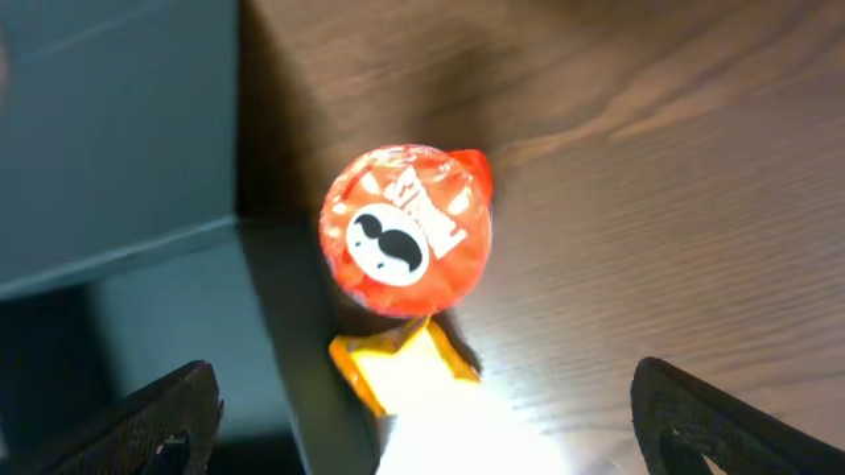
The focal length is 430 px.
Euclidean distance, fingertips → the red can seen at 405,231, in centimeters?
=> 9.2
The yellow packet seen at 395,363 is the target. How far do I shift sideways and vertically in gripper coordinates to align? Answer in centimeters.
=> 1.5 to the left, then 11.0 down
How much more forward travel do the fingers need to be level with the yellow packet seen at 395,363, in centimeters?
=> 13.5
